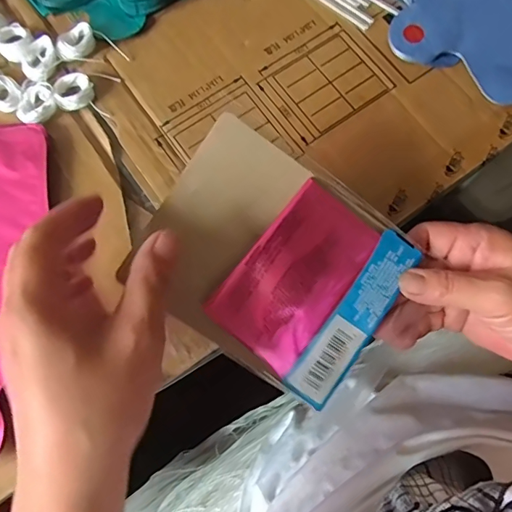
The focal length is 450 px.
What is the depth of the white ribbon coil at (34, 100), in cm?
33.9
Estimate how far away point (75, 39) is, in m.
0.340
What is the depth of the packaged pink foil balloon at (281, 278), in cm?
26.1
